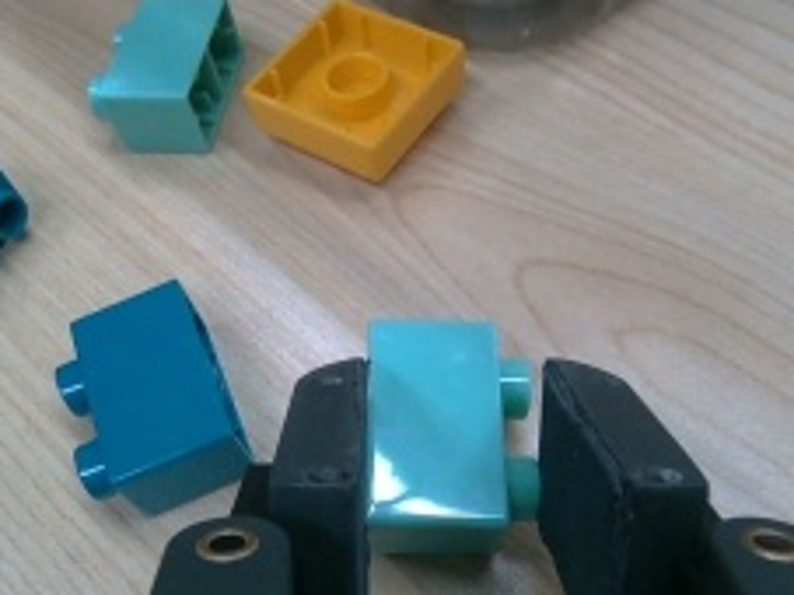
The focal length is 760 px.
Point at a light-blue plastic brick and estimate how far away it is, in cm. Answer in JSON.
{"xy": [166, 85], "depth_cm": 14.8}
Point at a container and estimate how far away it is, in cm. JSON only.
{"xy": [512, 1], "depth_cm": 15.0}
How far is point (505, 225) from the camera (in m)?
0.142
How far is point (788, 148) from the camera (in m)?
0.145
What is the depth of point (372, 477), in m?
0.091
